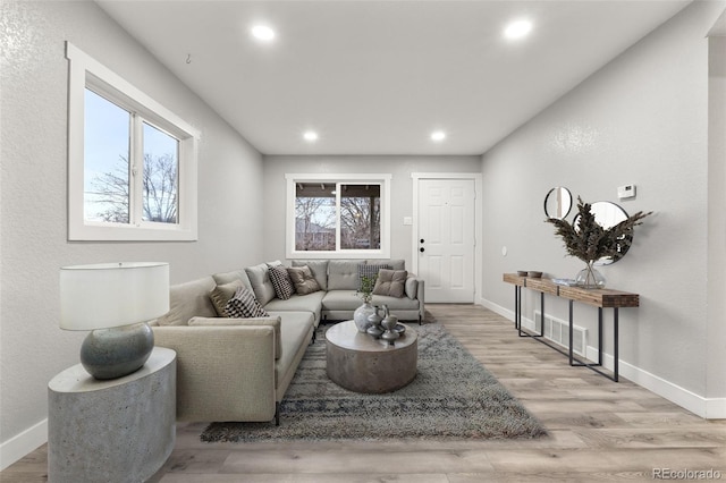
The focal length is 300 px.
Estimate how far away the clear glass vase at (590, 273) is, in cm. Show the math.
Endpoints: (575, 278), (604, 278)
Physical size: about 24.7 cm
Apparent size = 604 - 575 = 29 px
Depth = focal length * physical size / apparent size = 300 * 24.7 / 29 = 255.5 cm
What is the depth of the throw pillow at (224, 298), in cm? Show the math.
Endpoints: (237, 279), (218, 316)
Physical size: about 32.9 cm
Apparent size = sqrt((237 - 218)^2 + (316 - 279)^2) = 42 px
Depth = focal length * physical size / apparent size = 300 * 32.9 / 42 = 235.0 cm
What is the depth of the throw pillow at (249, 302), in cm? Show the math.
Endpoints: (224, 312), (267, 312)
Physical size: about 33.8 cm
Apparent size = 267 - 224 = 43 px
Depth = focal length * physical size / apparent size = 300 * 33.8 / 43 = 235.8 cm
